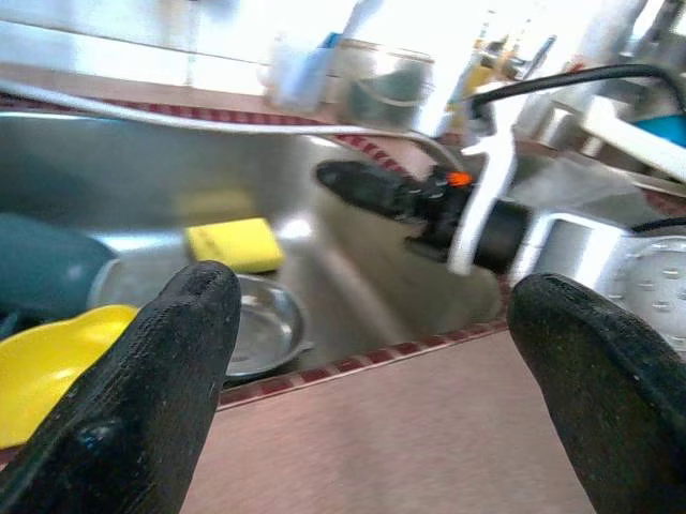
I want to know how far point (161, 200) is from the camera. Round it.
About 0.46 m
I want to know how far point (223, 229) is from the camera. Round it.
About 0.50 m
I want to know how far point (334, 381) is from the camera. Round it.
About 0.21 m
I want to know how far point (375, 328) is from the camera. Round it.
About 0.47 m
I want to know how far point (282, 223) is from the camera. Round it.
About 0.55 m
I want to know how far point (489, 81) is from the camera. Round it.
About 0.68 m
